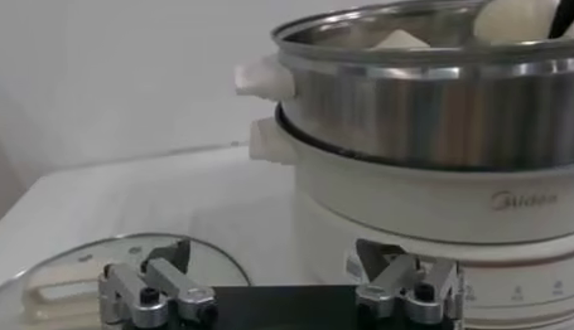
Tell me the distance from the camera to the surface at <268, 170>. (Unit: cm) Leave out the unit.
60.2
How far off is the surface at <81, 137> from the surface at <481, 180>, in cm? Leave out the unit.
60.5
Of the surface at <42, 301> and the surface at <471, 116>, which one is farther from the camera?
surface at <42, 301>
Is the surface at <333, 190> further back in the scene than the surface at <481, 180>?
yes
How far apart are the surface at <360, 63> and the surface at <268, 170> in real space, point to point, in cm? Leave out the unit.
36.2
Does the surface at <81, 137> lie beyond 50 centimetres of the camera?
yes
